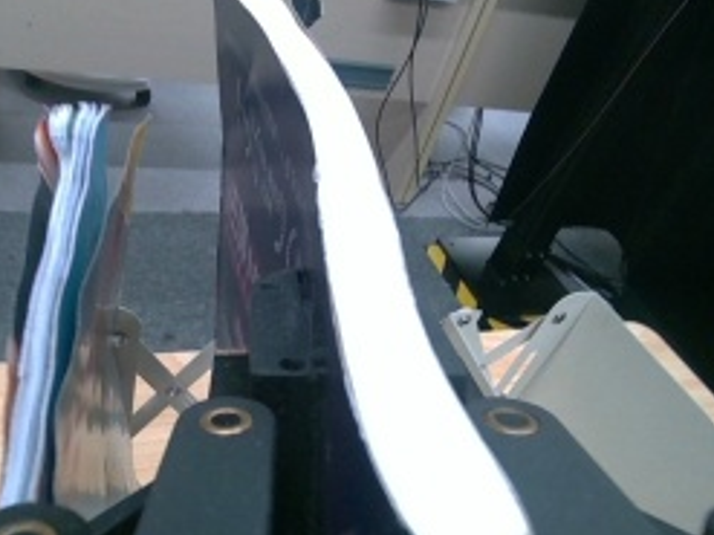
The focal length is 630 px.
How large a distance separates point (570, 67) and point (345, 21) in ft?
1.69

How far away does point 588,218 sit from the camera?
1.75 metres

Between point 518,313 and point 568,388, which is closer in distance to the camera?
point 568,388

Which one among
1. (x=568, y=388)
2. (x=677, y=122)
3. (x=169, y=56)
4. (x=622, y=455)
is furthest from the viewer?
(x=677, y=122)

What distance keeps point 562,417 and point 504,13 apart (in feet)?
4.72

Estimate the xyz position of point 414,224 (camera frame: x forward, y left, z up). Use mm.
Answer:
(1955, -166, 131)

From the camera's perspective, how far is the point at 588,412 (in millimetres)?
415

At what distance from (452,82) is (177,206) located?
31.59 inches

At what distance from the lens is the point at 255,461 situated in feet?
0.21

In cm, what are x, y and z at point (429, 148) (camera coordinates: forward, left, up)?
(186.1, -19.8, 34.0)

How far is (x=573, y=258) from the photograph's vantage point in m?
1.90

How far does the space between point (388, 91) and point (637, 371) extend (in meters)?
1.40

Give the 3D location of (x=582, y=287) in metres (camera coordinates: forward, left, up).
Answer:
(1.853, -0.615, -0.058)

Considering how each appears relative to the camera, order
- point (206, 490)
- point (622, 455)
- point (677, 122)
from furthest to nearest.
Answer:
point (677, 122) → point (622, 455) → point (206, 490)

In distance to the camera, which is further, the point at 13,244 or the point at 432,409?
the point at 13,244

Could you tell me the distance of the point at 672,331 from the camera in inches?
65.02

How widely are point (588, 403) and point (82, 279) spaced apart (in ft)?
1.16

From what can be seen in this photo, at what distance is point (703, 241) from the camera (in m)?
1.57

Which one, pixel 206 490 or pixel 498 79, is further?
pixel 498 79

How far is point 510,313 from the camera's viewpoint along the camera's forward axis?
1.70 metres

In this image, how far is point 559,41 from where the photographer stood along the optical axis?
1.77 meters

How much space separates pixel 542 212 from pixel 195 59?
0.94 m

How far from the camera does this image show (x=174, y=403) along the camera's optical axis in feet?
1.11
